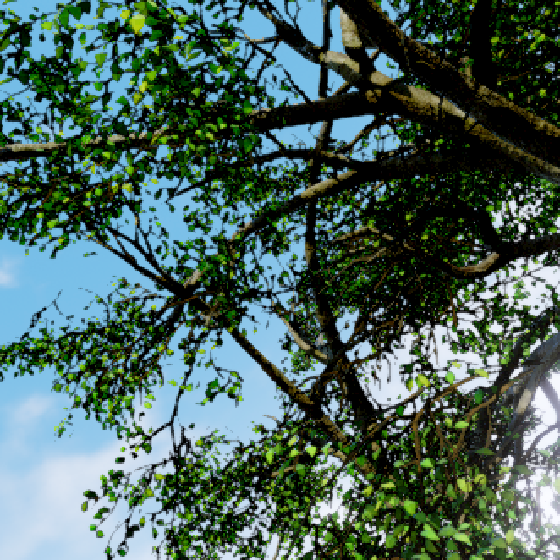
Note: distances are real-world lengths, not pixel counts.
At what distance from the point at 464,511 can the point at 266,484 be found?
910 cm

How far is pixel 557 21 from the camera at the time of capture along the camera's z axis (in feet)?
25.9

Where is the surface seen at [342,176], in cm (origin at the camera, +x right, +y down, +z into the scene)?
(99, -167, 869)

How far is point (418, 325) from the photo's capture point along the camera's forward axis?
11.5m

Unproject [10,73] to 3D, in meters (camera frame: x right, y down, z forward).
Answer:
(-4.81, -3.69, 9.26)

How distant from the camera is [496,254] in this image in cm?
610

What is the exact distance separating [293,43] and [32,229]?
582cm

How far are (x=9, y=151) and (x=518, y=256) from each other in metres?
7.27

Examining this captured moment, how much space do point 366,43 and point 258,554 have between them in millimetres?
12303

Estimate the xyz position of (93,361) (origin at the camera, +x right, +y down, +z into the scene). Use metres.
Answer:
(-3.11, 1.34, 8.91)

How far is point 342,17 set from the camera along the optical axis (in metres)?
8.28

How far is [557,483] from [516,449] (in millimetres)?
4520

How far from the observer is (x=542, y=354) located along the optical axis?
8334 millimetres

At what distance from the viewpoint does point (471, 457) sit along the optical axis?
37.3 ft

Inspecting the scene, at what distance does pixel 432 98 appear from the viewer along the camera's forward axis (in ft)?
23.5

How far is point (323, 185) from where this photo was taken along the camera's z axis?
8986mm

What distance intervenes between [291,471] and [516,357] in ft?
19.6

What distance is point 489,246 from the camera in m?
5.57
